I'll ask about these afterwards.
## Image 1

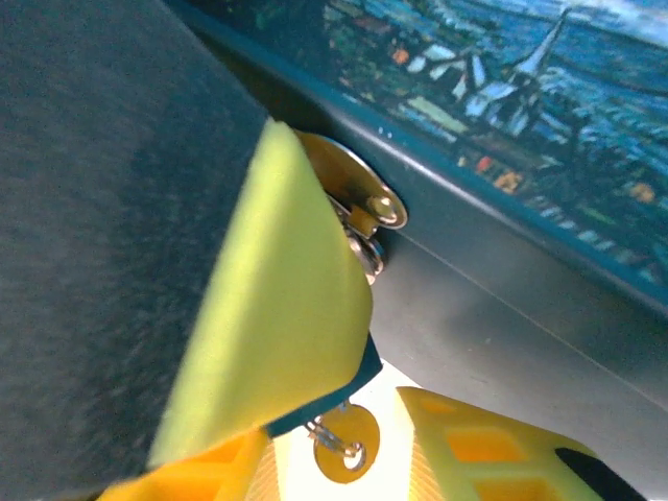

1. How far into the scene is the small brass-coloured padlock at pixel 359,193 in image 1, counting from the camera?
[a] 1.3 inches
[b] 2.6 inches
b
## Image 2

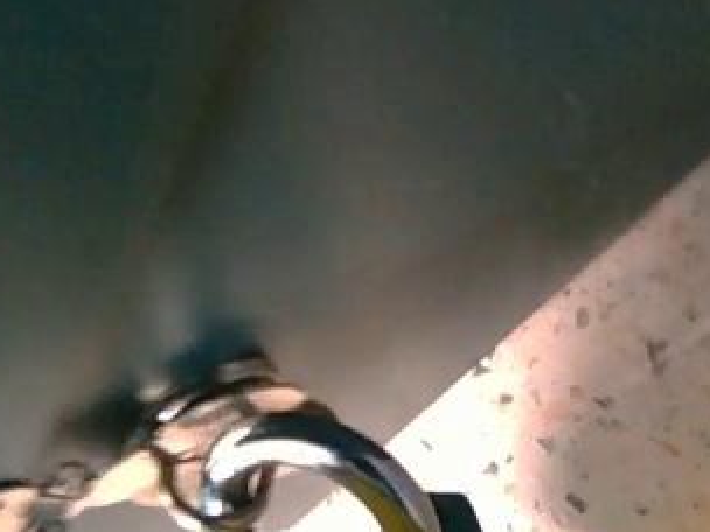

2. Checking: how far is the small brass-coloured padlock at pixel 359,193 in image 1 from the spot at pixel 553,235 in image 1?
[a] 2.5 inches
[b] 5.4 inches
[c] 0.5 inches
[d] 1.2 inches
d
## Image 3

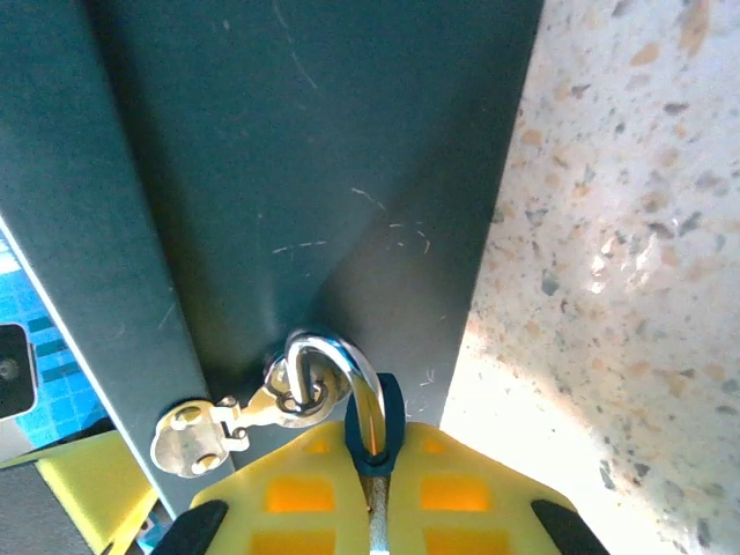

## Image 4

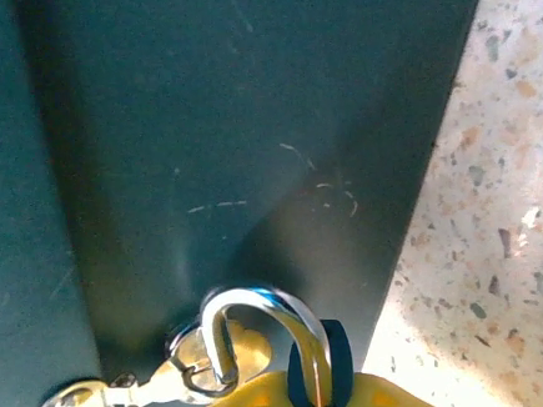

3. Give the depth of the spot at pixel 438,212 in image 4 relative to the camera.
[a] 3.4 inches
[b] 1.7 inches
a
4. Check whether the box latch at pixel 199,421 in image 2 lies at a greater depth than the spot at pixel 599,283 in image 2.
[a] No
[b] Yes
a
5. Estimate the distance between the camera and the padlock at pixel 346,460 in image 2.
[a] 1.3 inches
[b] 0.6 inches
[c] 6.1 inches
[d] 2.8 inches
d
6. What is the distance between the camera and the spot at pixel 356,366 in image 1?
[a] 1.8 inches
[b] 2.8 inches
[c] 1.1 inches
b
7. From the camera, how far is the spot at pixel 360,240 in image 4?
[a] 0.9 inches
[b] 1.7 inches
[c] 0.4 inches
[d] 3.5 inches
d
